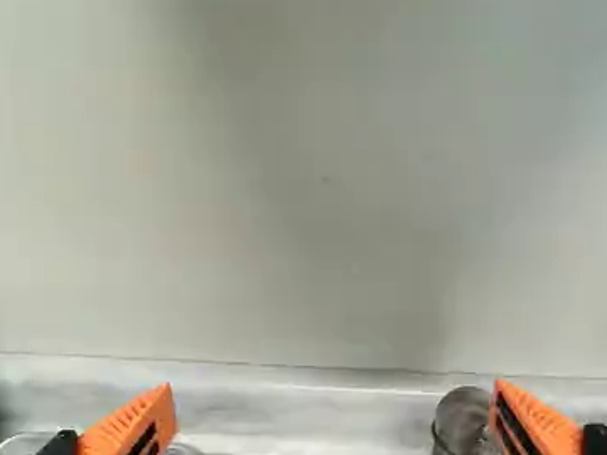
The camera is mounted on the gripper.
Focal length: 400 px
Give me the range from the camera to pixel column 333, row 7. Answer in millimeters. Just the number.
239
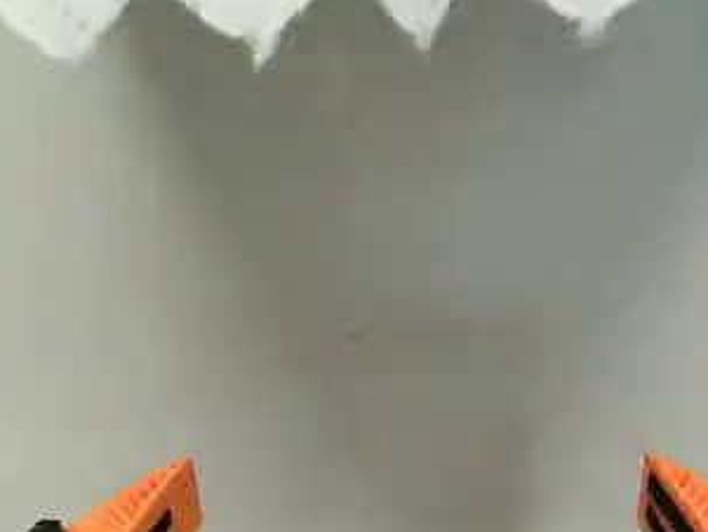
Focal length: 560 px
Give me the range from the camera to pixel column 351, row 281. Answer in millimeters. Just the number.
303
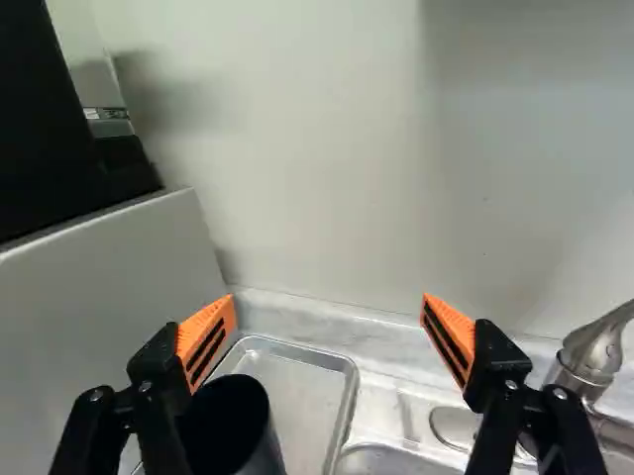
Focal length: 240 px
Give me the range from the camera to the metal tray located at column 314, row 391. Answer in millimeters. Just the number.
388
